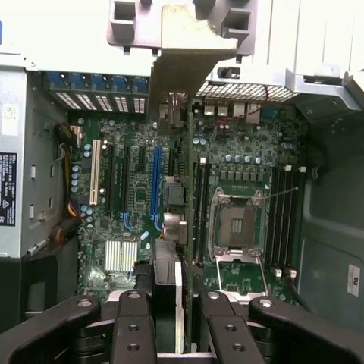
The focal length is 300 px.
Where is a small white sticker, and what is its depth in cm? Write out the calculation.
Position in the image: (352, 281)
Opposite edges: (352, 294), (354, 265)
Size in the image = √((354 − 352)² + (294 − 265)²) = 29 px
Real size ≈ 3.1 cm
Depth = focal length × real size ÷ size in the image = 300 × 3.1 ÷ 29 = 32.1 cm
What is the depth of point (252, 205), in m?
0.409
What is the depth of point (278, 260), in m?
0.412
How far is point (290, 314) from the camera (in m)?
0.097
